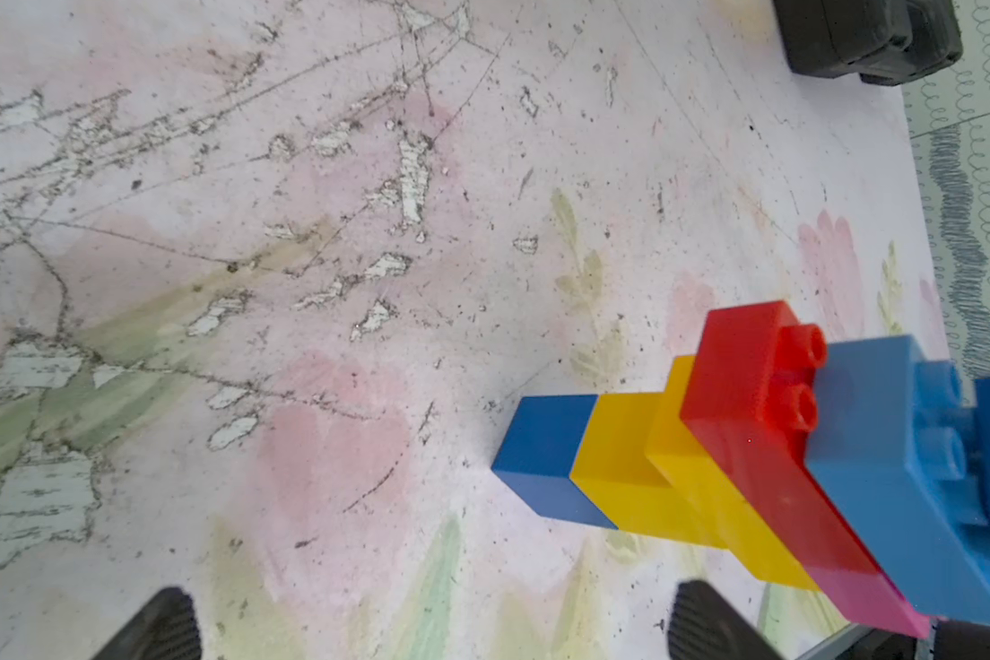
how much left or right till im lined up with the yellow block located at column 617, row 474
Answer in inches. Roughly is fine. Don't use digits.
Right two inches.
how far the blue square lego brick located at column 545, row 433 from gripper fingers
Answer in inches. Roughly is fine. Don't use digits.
Five inches.
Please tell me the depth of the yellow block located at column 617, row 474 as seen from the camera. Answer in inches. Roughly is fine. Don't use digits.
Seven inches.
